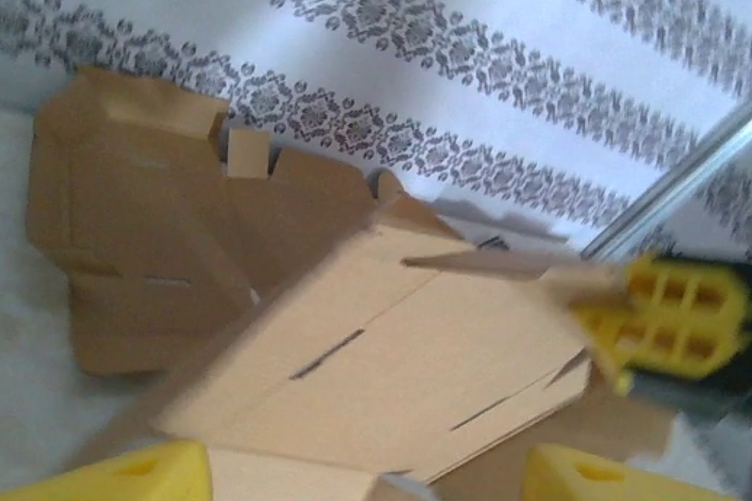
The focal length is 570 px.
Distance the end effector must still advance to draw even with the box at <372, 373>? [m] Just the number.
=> 0.135
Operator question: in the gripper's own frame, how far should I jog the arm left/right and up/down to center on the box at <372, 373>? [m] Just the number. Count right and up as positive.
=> (0.003, -0.082)
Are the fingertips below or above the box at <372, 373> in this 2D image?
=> below
